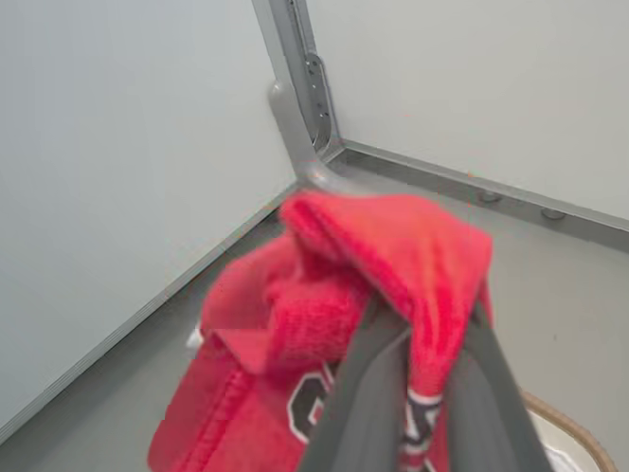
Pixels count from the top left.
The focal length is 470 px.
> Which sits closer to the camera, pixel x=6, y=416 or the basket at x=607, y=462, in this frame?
The basket at x=607, y=462.
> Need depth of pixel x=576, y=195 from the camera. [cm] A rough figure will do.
58 cm.
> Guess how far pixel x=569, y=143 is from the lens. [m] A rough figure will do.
0.54 m.
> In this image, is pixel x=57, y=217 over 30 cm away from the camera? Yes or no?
Yes.
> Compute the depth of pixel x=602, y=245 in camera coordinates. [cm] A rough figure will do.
62 cm.
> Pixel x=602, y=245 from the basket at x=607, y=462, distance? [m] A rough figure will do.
0.40 m.
